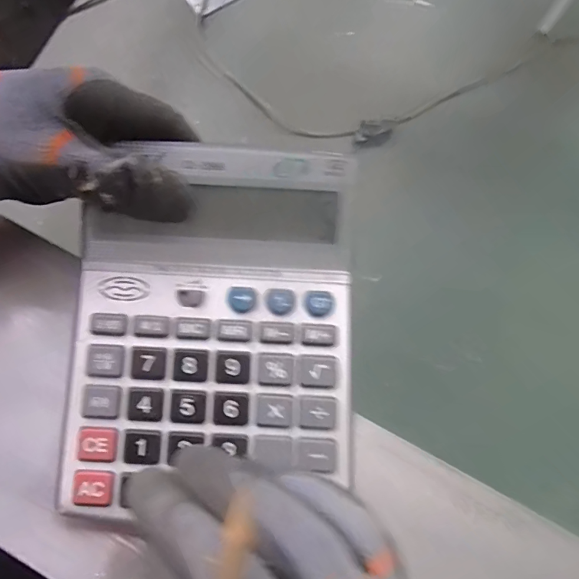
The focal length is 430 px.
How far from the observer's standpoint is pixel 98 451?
0.639 feet

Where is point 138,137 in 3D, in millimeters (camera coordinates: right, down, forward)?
(-79, -78, 220)

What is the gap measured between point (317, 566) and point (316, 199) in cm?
17.3

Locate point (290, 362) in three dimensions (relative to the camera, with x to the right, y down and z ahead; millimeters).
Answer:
(-1, 39, 222)

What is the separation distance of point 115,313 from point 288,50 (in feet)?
2.958

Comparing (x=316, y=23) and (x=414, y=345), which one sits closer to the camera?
(x=414, y=345)

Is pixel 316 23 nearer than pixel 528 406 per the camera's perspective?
No

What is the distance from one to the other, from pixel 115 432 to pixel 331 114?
866 millimetres

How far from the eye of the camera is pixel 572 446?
2.720 feet

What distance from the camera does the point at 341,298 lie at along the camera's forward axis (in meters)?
0.238

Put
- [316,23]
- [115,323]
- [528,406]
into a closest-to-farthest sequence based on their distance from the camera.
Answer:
[115,323] < [528,406] < [316,23]

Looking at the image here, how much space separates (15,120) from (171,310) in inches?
4.40

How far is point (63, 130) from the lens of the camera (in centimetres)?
18.9

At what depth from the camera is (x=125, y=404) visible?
20.4 centimetres

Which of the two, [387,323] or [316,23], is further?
[316,23]

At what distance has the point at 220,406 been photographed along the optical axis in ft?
0.693

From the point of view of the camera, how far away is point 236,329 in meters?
0.221

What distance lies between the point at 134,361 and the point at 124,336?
0.57 inches

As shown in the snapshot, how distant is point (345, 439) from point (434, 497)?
6.0 centimetres

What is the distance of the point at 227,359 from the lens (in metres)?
0.217

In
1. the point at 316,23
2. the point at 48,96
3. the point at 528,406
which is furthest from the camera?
the point at 316,23

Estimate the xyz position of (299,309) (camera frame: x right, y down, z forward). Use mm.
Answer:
(4, 12, 232)

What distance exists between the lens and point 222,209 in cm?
23.2
